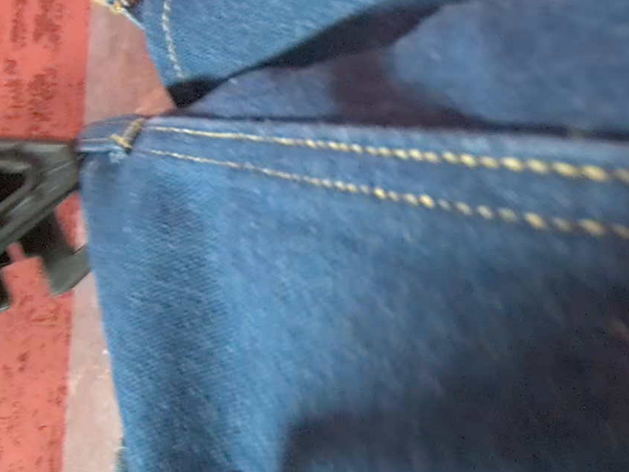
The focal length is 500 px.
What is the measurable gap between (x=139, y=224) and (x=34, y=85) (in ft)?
1.836

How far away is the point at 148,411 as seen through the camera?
0.493 feet

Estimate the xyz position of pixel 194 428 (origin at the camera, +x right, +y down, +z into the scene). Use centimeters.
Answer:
(-2.8, 4.4, 13.8)

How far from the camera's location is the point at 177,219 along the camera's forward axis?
0.142 m

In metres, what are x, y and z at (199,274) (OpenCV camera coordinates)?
(-0.026, 0.009, 0.135)

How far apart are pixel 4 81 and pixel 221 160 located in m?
0.597

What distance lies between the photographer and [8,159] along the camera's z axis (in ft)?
0.630

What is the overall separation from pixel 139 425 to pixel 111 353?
0.96 inches

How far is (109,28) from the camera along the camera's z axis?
1.668ft

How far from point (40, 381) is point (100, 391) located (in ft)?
0.730

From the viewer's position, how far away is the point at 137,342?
0.155 m

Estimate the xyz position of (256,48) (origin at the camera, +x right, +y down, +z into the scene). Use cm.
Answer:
(-1.4, -4.8, 14.5)

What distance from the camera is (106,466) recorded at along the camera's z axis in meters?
0.459

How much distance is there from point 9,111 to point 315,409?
63.0 centimetres

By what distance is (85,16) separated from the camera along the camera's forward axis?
653mm

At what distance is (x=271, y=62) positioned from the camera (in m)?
0.142

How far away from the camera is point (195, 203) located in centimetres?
13.5
